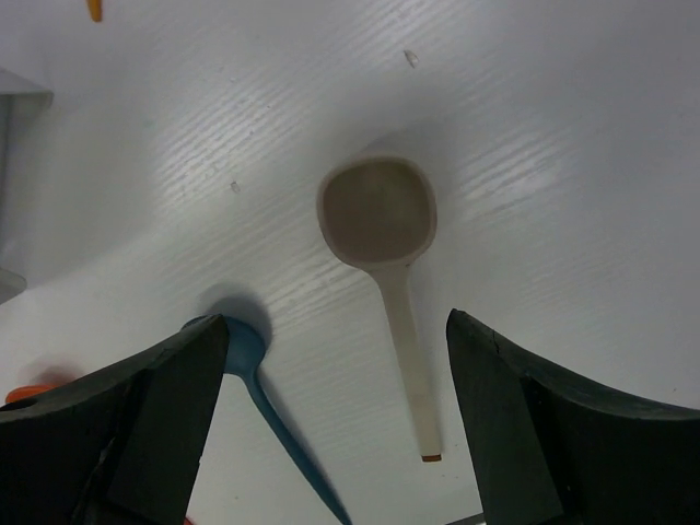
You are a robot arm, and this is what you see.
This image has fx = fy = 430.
1. If you tore the picture into two strips with a vertical tear separating the blue spoon seen at [246, 349] from the beige spoon seen at [377, 218], which strip would the beige spoon seen at [377, 218] be on, the right or left strip?
Right
2. To slide the blue spoon seen at [246, 349] until it touches the beige spoon seen at [377, 218], which way, right or left, must the blue spoon seen at [246, 349] be pushed as seen in the image?
Right
